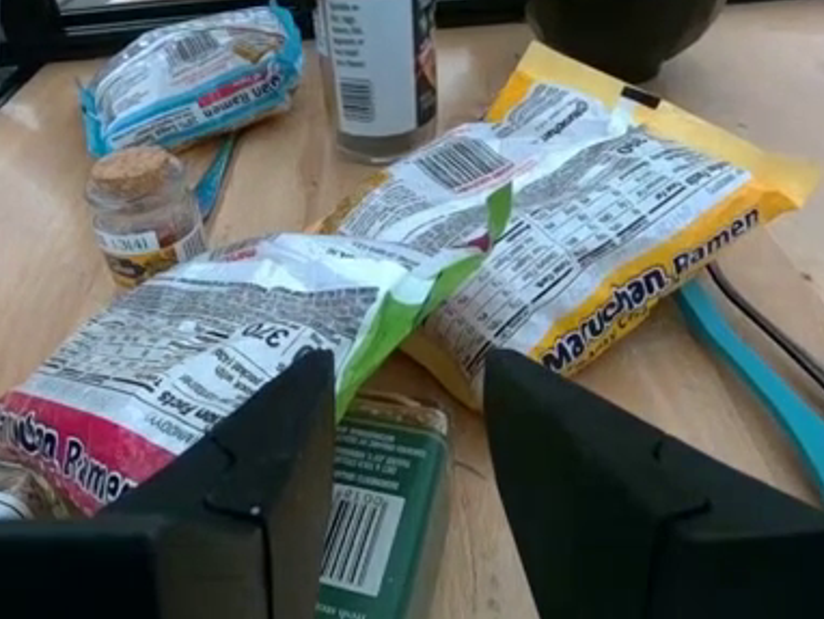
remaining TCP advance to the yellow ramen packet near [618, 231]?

11.1cm from the fingertips.

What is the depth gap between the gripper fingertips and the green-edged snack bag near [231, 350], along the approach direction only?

4.5cm forward.

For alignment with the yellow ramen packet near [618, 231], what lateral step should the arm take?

7.6cm to the right or so.

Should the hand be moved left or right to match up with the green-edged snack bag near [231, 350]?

From what I can see, left.

